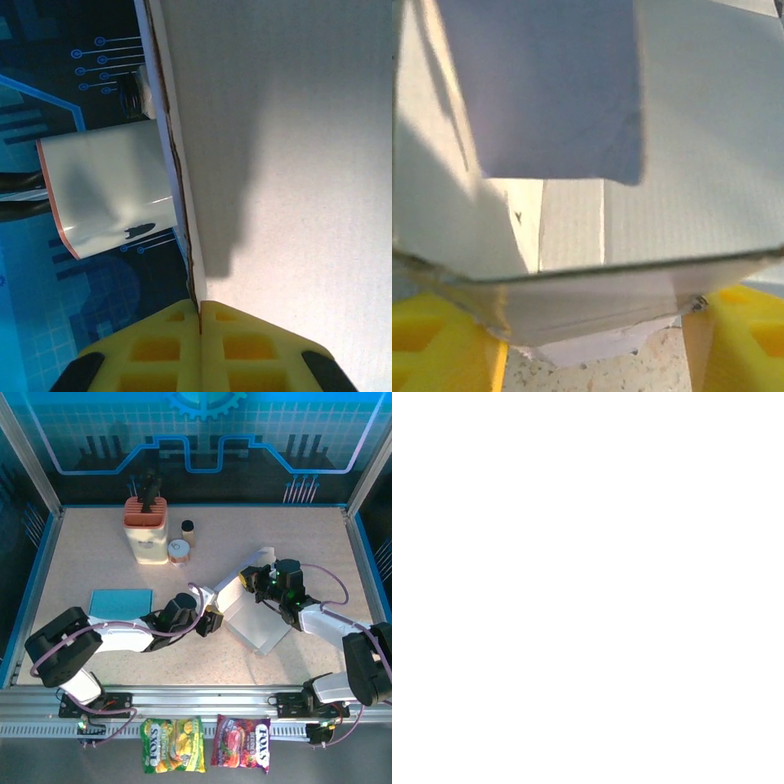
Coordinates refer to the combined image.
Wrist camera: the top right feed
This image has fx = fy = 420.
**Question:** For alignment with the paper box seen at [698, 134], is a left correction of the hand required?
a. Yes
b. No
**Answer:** b

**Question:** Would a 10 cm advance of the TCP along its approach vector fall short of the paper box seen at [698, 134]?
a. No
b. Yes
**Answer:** b

